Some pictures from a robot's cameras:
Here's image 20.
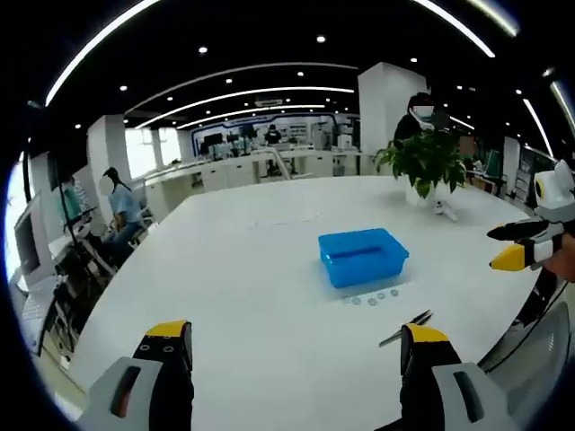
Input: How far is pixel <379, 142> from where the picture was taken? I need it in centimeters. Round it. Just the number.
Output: 260
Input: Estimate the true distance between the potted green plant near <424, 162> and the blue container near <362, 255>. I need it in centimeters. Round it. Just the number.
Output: 40
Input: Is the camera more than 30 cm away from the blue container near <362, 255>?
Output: Yes
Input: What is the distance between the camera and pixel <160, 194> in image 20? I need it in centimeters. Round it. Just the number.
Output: 243
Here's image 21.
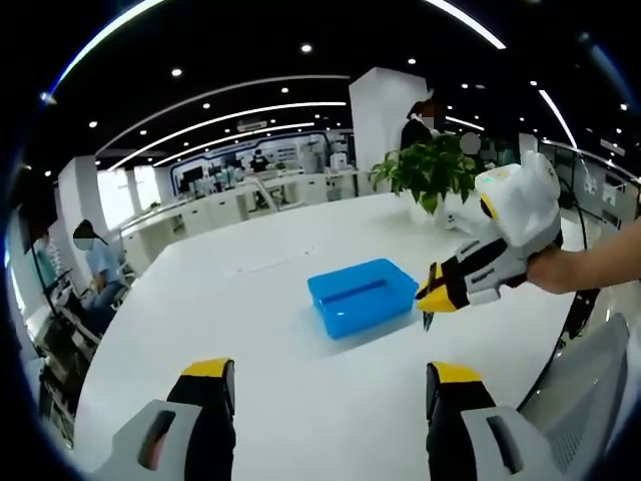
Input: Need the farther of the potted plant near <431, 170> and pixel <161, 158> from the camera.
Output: pixel <161, 158>
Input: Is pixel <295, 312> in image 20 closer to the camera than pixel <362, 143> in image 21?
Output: Yes
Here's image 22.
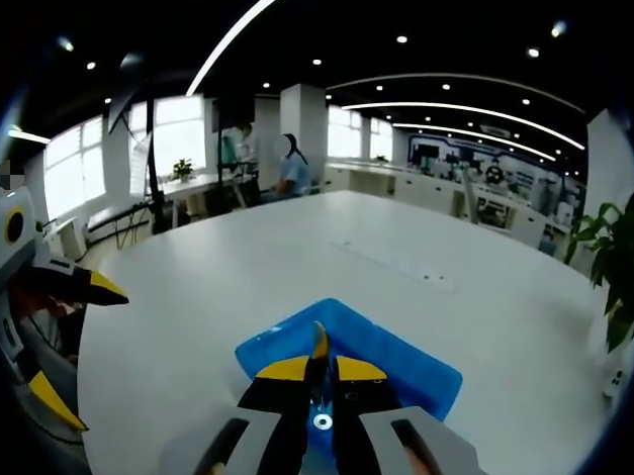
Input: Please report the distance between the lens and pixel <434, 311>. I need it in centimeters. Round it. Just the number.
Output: 27
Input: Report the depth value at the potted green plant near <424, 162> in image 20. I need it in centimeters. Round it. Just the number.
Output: 50
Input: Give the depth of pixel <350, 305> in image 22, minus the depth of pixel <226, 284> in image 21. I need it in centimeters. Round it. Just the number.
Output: -21
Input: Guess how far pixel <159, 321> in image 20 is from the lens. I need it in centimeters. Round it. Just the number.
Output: 27
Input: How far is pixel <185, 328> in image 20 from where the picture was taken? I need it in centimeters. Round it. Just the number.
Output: 8
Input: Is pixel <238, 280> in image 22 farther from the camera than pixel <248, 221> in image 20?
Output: No
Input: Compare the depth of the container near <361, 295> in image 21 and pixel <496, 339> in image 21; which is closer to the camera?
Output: pixel <496, 339> in image 21
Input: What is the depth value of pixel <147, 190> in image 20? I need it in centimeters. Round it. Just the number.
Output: 234
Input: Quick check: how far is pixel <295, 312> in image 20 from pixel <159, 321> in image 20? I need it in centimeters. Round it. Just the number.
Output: 27
